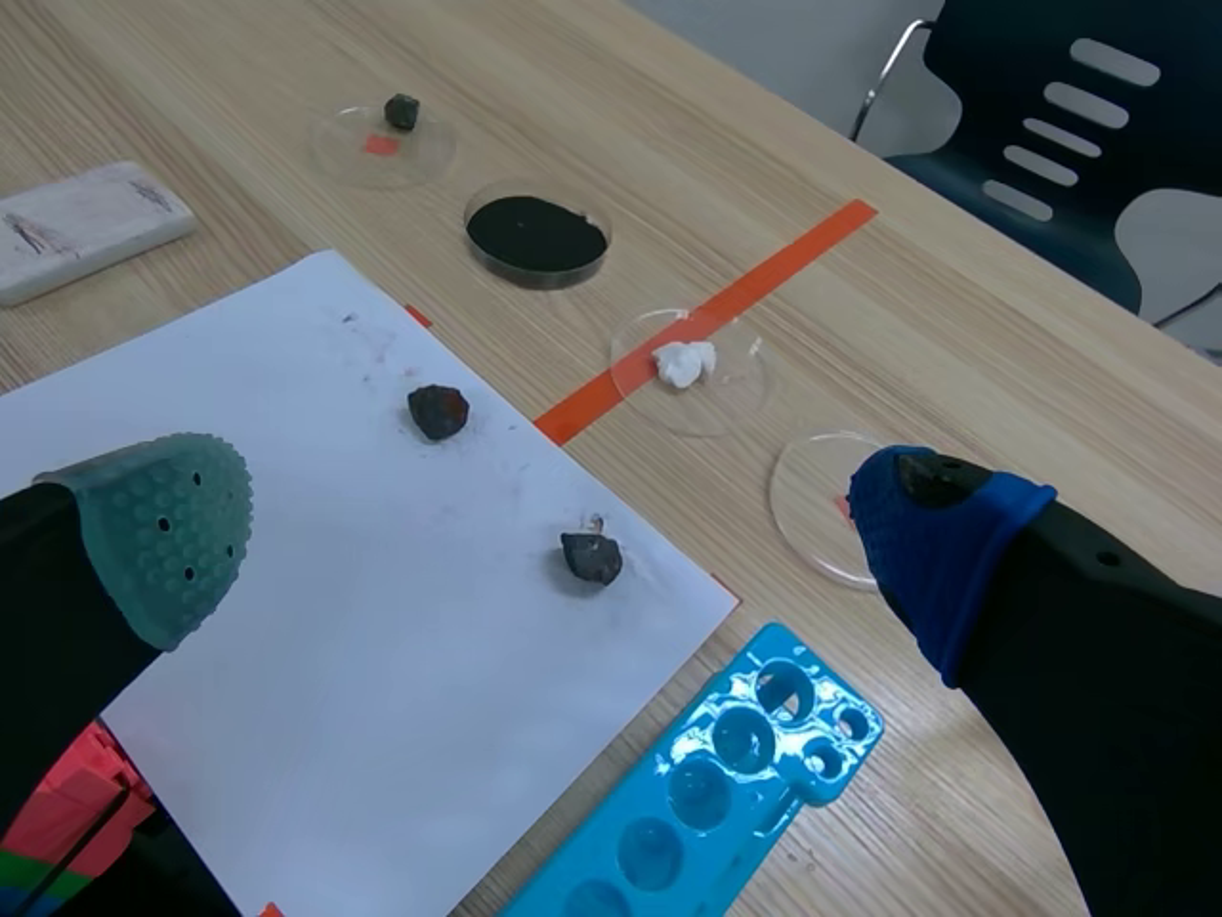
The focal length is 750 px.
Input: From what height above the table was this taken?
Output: 30.2 centimetres
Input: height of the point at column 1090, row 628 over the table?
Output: 24.1 centimetres
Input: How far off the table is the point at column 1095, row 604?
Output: 24.3 centimetres
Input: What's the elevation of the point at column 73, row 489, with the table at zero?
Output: 22.4 centimetres
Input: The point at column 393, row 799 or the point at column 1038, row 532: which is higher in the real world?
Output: the point at column 1038, row 532
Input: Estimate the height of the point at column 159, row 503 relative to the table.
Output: 21.6 centimetres
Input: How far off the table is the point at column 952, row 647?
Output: 21.9 centimetres
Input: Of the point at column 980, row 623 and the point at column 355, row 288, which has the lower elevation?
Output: the point at column 355, row 288
